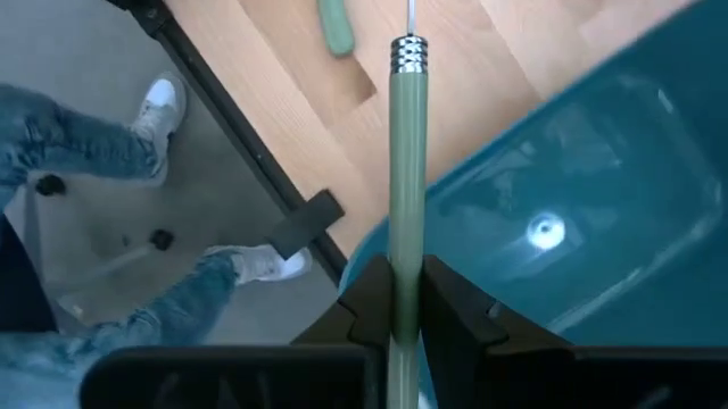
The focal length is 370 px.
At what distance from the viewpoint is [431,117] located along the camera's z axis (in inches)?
10.33

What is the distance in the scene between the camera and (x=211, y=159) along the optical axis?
1021 mm

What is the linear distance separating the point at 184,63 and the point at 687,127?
0.36 meters

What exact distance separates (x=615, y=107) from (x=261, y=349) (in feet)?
0.99

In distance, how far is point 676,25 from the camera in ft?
0.62

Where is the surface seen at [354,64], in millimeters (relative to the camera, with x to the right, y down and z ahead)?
(-9, -100, 259)

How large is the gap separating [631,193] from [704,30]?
109 millimetres

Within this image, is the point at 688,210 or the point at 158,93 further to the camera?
the point at 158,93

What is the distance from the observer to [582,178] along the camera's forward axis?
0.866 feet

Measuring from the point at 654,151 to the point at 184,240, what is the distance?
1.10 m

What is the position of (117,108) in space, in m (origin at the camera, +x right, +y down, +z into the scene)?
(-0.686, -0.268, 0.998)

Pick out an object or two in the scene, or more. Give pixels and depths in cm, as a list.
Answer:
- blue bin [592, 216]: 26.6 cm

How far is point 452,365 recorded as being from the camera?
0.235 ft

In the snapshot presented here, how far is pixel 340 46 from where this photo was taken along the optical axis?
0.26 metres

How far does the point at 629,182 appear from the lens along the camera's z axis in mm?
261

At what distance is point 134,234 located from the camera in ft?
3.52

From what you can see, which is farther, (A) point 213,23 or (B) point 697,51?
(A) point 213,23

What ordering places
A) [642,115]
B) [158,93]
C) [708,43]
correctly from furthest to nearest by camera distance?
[158,93]
[642,115]
[708,43]
